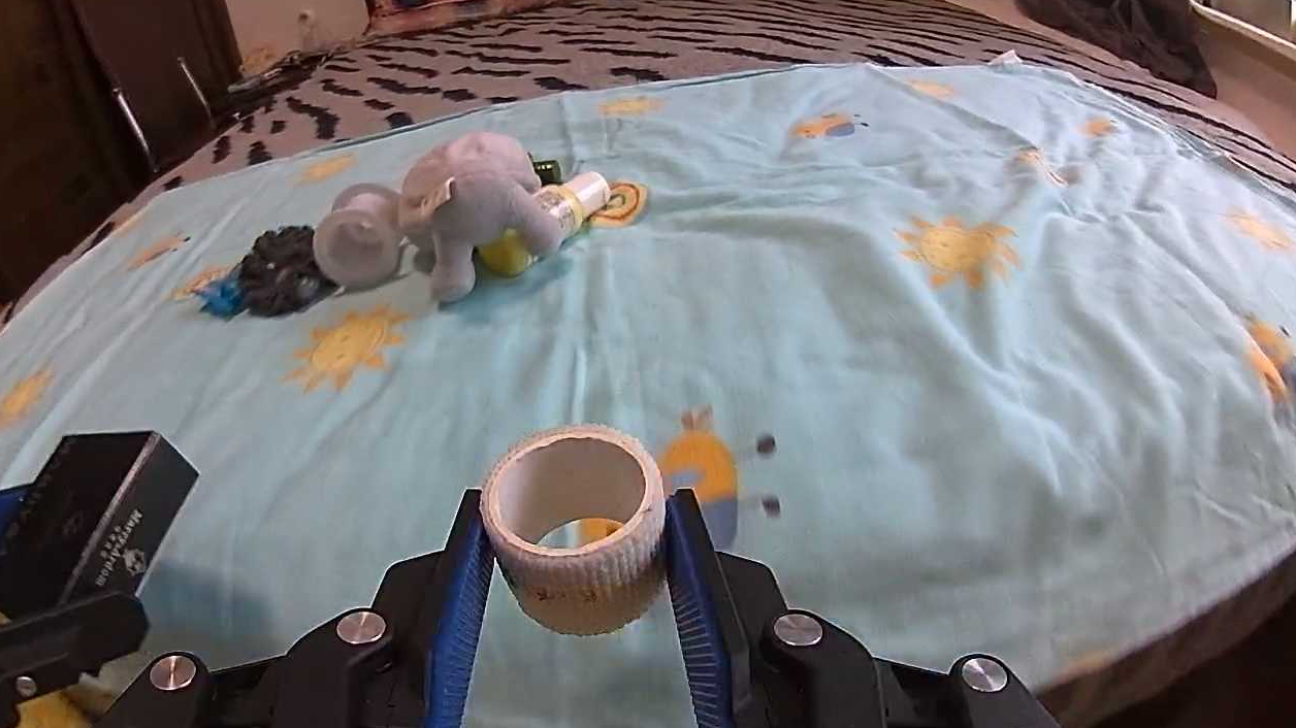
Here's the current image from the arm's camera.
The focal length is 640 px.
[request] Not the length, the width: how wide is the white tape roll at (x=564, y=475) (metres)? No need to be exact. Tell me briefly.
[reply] Looks like 0.03m.
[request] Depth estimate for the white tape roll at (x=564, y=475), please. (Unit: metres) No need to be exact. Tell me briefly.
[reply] It's roughly 0.12m from the lens.
